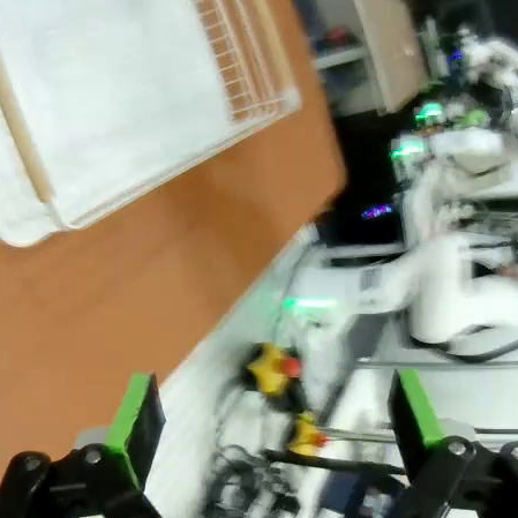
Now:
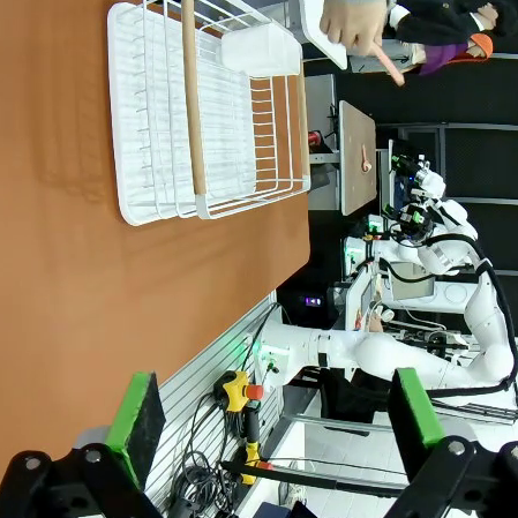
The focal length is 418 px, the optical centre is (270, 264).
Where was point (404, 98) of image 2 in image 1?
out of view
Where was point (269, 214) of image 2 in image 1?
[265, 147]
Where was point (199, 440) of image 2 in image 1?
[231, 430]
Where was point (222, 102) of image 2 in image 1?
[148, 31]
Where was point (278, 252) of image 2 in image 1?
[290, 189]
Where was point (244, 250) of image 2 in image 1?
[231, 206]
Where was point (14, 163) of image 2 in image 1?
out of view
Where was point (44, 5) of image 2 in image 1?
out of view
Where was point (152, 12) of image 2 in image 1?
out of view
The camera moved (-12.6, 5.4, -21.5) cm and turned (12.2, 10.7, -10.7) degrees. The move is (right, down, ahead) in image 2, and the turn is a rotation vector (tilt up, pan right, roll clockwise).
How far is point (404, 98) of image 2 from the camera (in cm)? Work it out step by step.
In image 1: out of view, so can't triangulate
Estimated depth: about 328.1 cm
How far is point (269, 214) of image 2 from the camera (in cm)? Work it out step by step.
In image 1: (265, 147)
Lens distortion: small
Without the rotation = (265, 147) rotated by (-12.2, -10.7, 10.7) degrees = (201, 231)
Disparity in x = 201 - 269 = -68 px
Pixels from centre = 201 - 270 = -69 px
Depth = (focal length * move right - pixels from centre * move ahead) / disparity = (418 * (-12.6) - (-69) * (-21.5)) / (-68) = (-5266.8 - 1483.5) / (-68) = -6750.3 / (-68) = 99.3 cm
